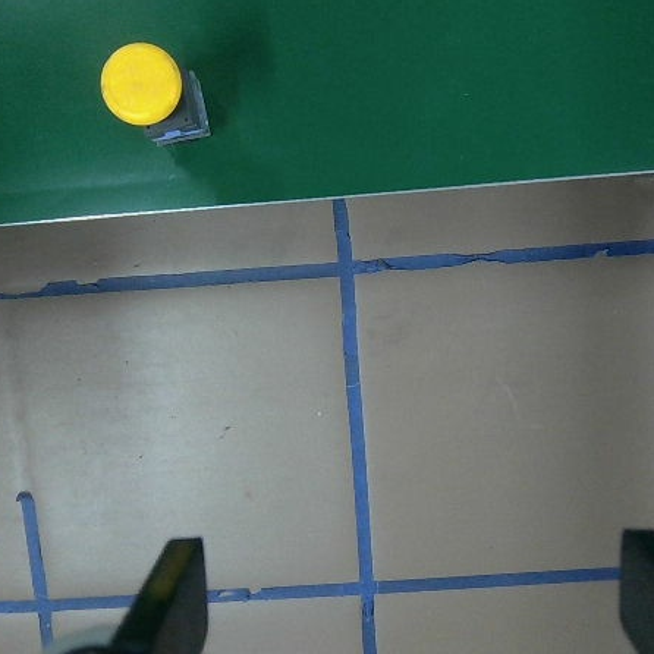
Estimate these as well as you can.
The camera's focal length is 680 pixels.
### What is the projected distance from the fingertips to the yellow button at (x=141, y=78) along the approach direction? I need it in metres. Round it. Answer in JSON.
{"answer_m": 0.21}

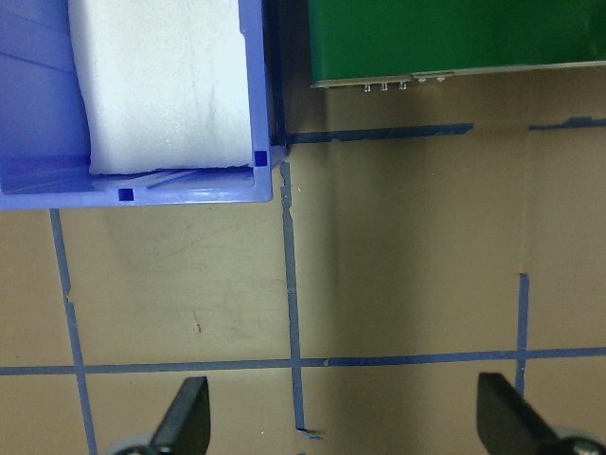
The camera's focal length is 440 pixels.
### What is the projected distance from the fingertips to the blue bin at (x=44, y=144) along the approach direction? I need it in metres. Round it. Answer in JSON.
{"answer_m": 0.21}

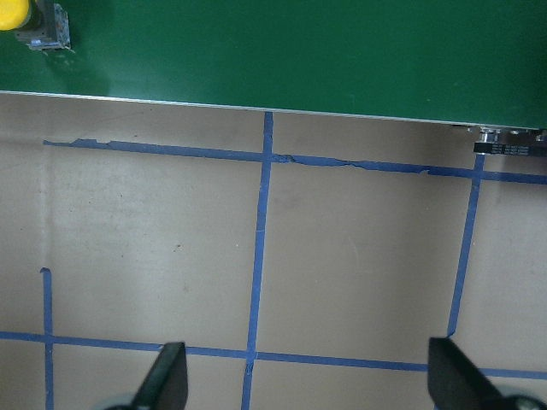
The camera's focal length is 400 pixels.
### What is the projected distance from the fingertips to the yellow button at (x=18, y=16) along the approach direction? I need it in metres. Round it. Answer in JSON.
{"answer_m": 0.16}

